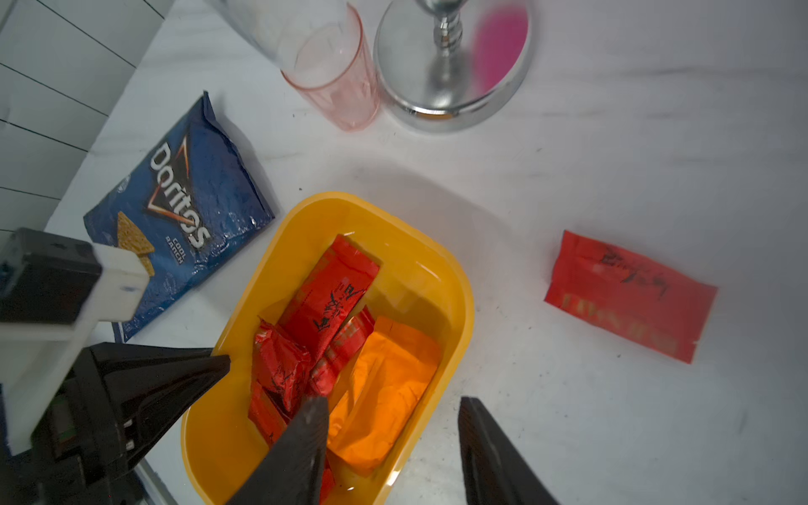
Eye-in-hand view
[request] Give the red sachet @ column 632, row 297's location relative to the fingertip point as (x, y, z) in cm; axes follow the camera with x right, y down, z forward.
[reply] [17.1, -2.0, 11.0]
